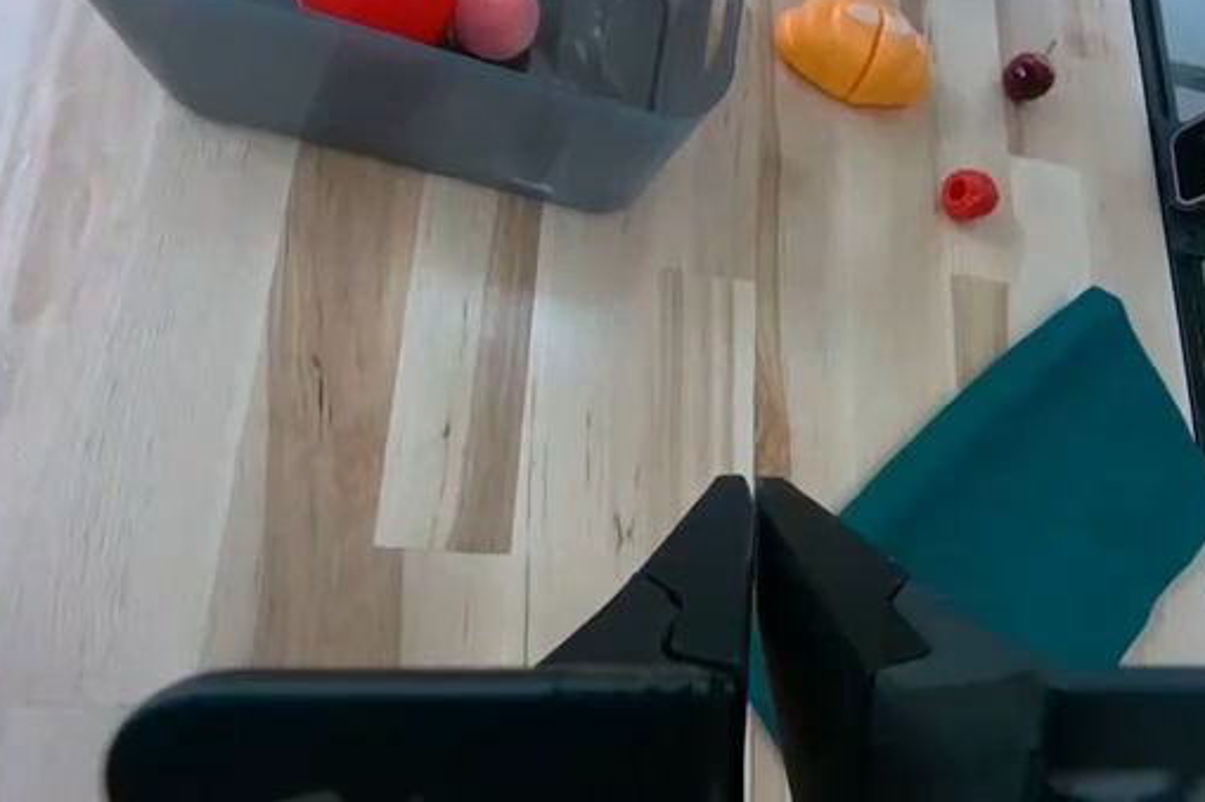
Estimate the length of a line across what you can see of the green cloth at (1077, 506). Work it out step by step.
True size ~ 12.3 cm
Edges: (964, 393), (1162, 591)
Size in the image = sqrt((1162 - 964)**2 + (591 - 393)**2) = 280 px
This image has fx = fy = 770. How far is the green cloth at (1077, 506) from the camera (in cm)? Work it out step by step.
Distance from the camera = focal length * true size / size in the image = 770 * 12.3 / 280 = 33.8 cm
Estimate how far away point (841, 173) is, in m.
0.343
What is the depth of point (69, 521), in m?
0.225
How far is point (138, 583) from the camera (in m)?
0.227
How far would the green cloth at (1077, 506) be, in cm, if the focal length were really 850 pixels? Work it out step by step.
Distance from the camera = focal length * true size / size in the image = 850 * 12.3 / 280 = 37.3 cm
